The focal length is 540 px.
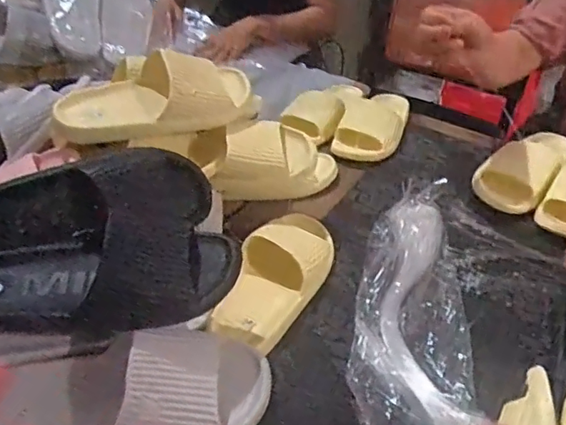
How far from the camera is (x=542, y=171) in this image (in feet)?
2.736

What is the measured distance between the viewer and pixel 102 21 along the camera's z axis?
1.001 meters

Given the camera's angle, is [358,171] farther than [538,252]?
Yes

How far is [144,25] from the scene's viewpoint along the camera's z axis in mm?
1064

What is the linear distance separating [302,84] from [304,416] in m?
0.791

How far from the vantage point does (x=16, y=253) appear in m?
0.535

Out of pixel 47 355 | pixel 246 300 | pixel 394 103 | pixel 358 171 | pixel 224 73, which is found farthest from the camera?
pixel 394 103

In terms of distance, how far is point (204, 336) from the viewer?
55.5cm

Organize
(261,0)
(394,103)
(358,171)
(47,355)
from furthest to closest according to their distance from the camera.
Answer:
(261,0)
(394,103)
(358,171)
(47,355)

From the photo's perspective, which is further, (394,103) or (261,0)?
(261,0)

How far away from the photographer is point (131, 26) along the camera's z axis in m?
1.045

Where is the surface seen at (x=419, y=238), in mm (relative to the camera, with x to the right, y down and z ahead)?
(185, 35, 730)

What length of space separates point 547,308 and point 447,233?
0.156 metres

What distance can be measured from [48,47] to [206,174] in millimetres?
537

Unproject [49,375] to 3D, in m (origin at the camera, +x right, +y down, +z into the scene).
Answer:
(-0.239, 0.168, 0.553)

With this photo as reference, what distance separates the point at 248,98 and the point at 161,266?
252mm

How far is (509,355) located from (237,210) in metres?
0.423

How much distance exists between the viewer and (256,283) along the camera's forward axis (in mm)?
637

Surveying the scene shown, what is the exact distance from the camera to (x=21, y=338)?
0.537 meters

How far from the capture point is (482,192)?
827 millimetres

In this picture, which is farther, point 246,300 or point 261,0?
point 261,0

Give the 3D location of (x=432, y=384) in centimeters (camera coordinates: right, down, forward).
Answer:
(15.9, 18.4, 57.6)

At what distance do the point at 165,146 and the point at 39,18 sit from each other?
0.569 meters
